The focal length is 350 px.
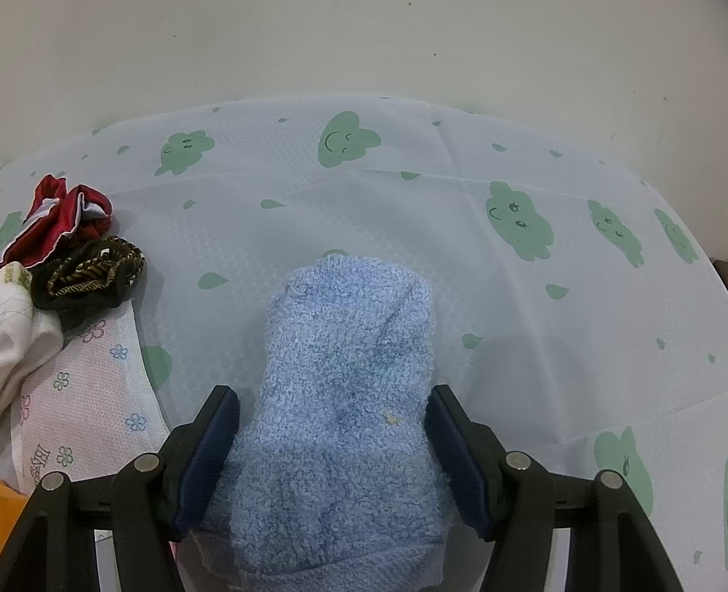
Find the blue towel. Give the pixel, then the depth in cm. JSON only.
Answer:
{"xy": [344, 406], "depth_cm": 9.9}

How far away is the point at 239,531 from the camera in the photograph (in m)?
0.070

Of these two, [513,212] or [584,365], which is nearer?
[584,365]

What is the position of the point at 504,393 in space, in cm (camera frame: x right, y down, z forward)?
(5.6, 3.7, 12.5)

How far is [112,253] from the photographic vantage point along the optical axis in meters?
0.145

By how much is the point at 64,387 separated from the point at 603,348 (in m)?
0.240

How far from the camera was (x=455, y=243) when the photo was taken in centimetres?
17.6

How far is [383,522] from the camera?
0.077m

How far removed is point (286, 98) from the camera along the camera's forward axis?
27.2 cm

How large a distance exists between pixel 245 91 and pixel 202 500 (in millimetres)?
316

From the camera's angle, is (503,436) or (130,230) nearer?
(503,436)

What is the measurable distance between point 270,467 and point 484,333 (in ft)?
0.333

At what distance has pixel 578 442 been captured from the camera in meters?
0.111

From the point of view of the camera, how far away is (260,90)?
0.267 meters

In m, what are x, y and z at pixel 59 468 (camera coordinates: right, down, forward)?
(-0.111, 0.065, 0.080)

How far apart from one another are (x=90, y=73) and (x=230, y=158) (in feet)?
0.729

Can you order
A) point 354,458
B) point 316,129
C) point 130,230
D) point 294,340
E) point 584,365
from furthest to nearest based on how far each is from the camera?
point 316,129 → point 130,230 → point 584,365 → point 294,340 → point 354,458

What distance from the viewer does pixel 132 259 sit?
139 millimetres
